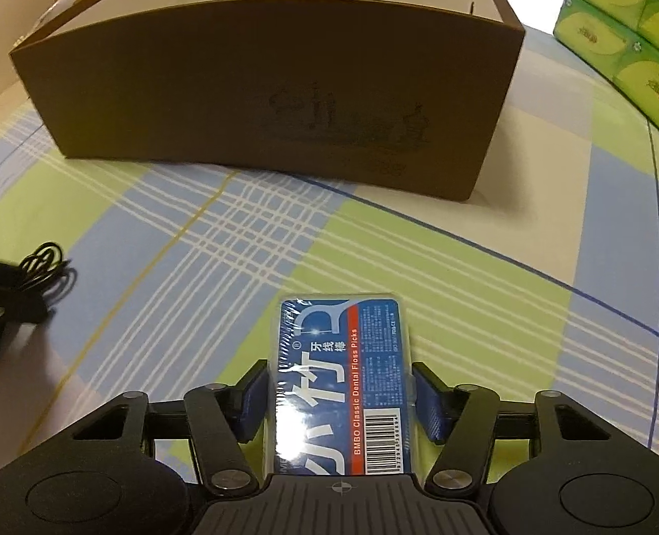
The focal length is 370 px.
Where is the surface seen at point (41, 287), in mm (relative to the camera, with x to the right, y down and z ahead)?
(-182, 11, 187)

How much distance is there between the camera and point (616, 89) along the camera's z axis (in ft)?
1.080

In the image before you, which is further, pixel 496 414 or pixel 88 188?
pixel 88 188

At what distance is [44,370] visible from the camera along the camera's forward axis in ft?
0.542

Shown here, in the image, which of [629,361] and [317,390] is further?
[629,361]

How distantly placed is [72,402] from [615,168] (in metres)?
0.423

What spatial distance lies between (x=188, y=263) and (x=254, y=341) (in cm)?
6.3

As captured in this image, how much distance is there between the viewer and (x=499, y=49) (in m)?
0.134

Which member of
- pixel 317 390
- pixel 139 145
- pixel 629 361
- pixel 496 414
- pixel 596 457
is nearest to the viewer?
pixel 596 457

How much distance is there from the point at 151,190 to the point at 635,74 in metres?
0.512

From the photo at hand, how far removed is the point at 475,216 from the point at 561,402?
0.158 m

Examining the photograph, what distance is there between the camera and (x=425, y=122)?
0.596 ft

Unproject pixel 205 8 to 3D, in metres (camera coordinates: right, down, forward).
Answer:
(-0.061, -0.126, 0.145)

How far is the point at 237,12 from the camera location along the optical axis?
0.479 feet

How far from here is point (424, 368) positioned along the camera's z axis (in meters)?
0.120

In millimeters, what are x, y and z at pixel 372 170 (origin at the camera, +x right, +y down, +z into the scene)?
(26, -58, 220)

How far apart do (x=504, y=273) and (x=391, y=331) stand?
10.2cm

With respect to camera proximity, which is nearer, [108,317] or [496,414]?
[496,414]

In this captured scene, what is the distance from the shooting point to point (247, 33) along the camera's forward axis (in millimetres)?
156

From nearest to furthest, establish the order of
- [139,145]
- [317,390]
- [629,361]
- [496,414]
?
[496,414] → [317,390] → [629,361] → [139,145]

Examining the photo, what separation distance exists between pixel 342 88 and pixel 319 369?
0.444ft

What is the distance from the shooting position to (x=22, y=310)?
0.172m

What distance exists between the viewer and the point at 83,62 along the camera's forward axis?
17.8cm
